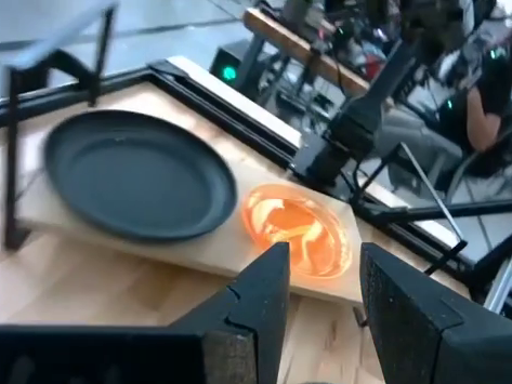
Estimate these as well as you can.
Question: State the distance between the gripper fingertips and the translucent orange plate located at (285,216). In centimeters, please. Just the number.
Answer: 34.4

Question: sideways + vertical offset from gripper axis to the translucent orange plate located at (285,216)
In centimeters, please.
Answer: left 2.7, down 12.2

